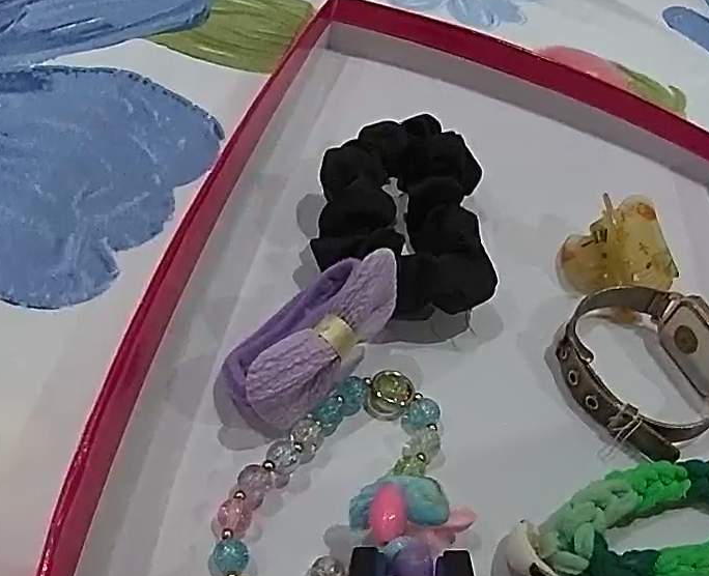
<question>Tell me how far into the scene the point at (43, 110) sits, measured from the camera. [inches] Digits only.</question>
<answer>7.6</answer>
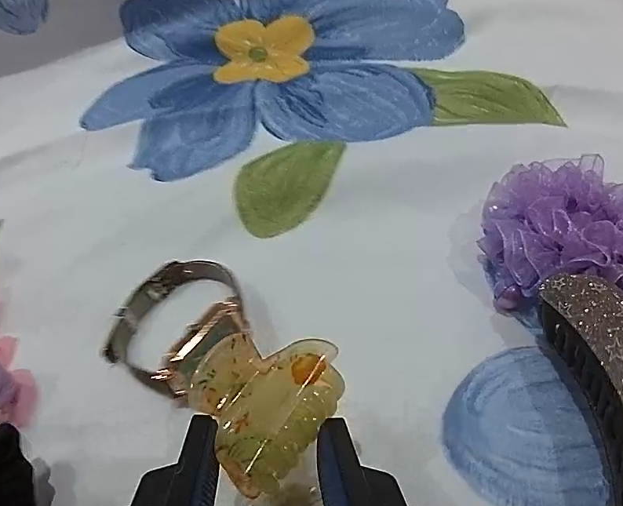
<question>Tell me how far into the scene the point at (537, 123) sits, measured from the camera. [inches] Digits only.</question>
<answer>9.3</answer>
